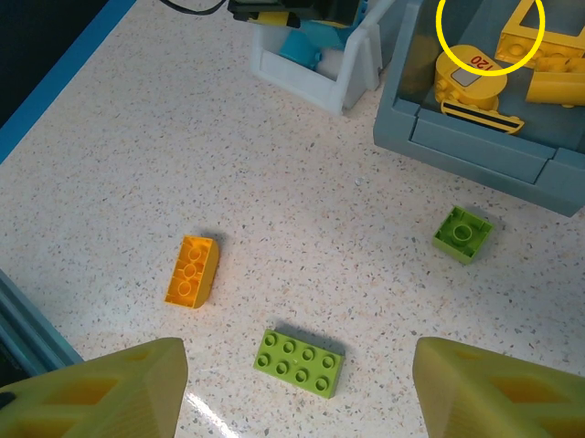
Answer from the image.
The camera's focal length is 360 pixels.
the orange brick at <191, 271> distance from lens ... 32.8 cm.
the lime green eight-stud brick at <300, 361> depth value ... 26.8 cm.
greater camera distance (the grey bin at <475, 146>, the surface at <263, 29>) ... The surface at <263, 29>.
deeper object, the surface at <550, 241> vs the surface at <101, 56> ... The surface at <101, 56>.
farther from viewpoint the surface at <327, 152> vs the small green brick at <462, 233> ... The surface at <327, 152>.
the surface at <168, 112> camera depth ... 43.1 cm.
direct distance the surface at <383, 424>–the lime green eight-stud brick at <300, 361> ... 7.3 cm.
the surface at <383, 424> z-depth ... 25.6 cm.
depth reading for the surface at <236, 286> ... 32.6 cm.
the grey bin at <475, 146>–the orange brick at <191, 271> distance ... 25.5 cm.
